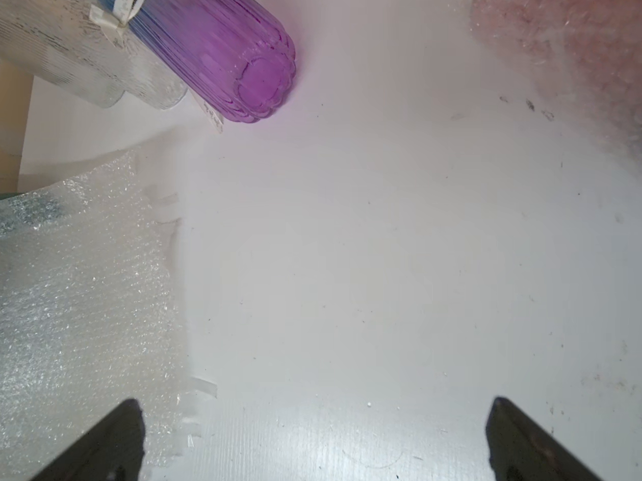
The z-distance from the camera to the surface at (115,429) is 8.4 centimeters.
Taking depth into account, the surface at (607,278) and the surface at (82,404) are 54.4 centimeters apart.
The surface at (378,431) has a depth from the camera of 28.2 centimeters.
